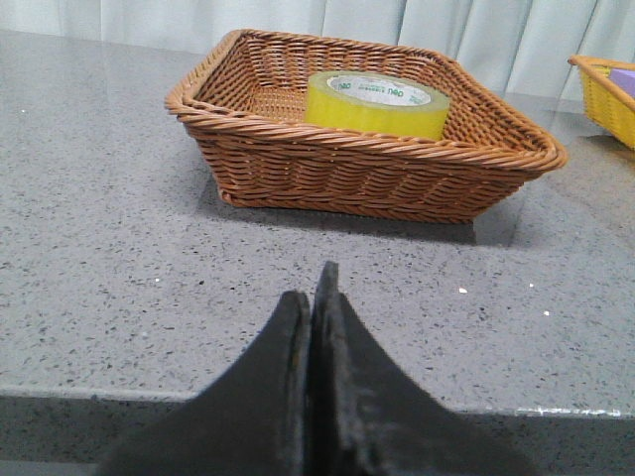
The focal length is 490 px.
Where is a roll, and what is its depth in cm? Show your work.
Location: (344, 99)
Endpoints: (306, 95), (447, 111)
Size in the image = sqrt((447 - 306)^2 + (111 - 95)^2) = 142 px
Real size: about 10.4 cm
Depth = focal length * real size / size in the image = 490 * 10.4 / 142 = 35.9 cm
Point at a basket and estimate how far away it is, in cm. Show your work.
Location: (384, 180)
Endpoints: (170, 111), (559, 144)
Size in the image = sqrt((559 - 170)^2 + (144 - 111)^2) = 390 px
Real size: about 23.0 cm
Depth = focal length * real size / size in the image = 490 * 23.0 / 390 = 28.9 cm
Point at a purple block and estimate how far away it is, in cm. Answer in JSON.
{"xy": [620, 74], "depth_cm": 57.4}
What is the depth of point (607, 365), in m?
0.226
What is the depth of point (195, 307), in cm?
22.4
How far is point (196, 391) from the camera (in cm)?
19.6
